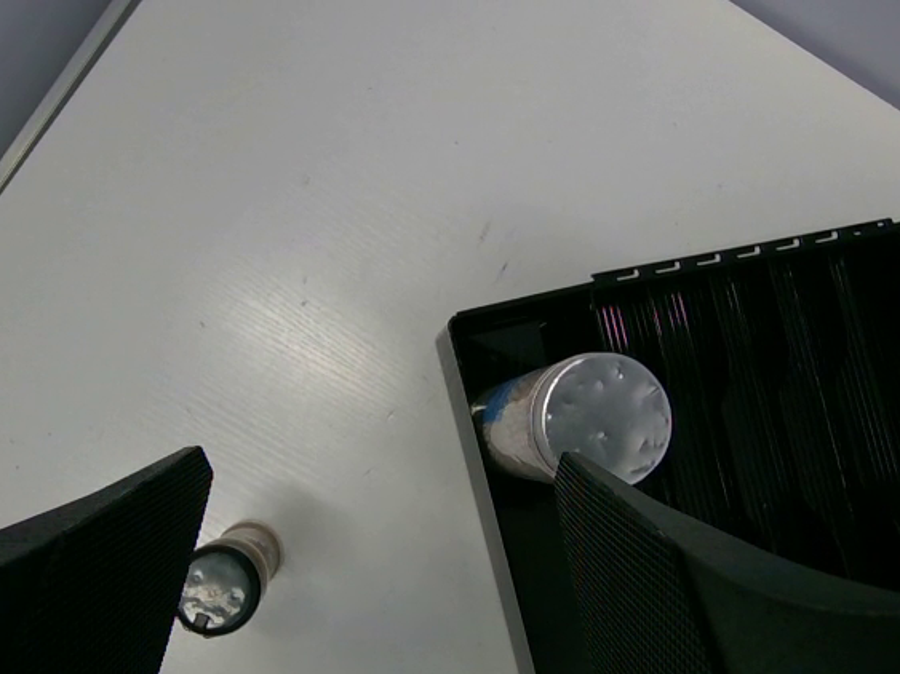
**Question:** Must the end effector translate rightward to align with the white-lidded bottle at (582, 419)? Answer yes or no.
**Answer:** yes

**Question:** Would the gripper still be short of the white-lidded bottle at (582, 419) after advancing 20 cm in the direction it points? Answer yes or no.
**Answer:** no

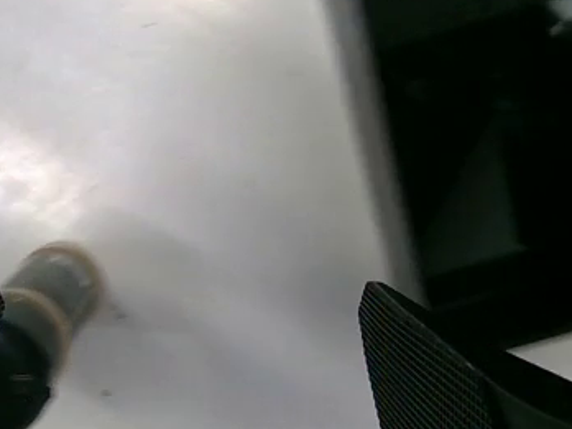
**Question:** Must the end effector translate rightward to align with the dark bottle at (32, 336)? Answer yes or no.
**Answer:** no

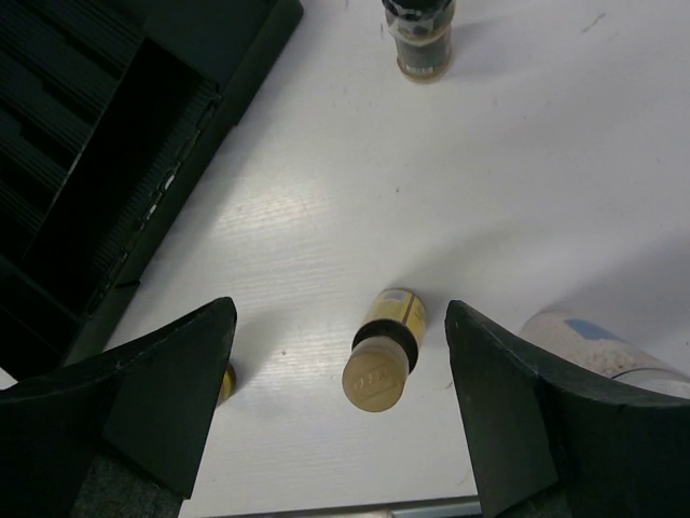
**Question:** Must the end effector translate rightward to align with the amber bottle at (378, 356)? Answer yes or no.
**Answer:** yes

